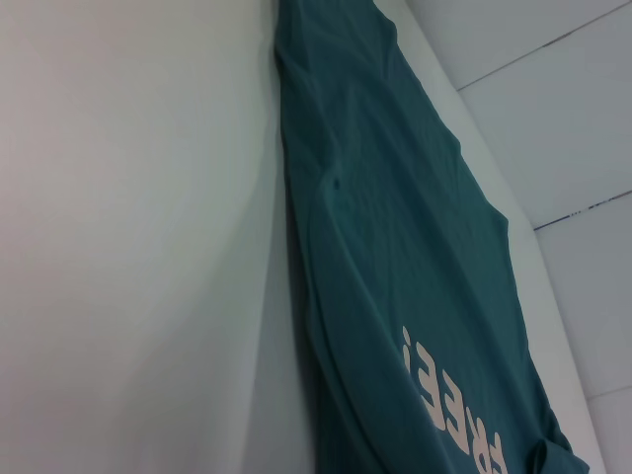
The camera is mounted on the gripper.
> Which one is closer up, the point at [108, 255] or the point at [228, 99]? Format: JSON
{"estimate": "point at [108, 255]"}
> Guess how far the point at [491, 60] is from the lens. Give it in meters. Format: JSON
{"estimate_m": 0.988}
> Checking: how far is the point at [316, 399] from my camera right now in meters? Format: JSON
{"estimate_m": 0.269}
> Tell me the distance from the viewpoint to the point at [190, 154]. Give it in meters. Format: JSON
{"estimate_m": 0.257}
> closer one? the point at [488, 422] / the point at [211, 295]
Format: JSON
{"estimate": "point at [211, 295]"}
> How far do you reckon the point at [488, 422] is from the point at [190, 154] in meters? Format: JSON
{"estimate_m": 0.334}
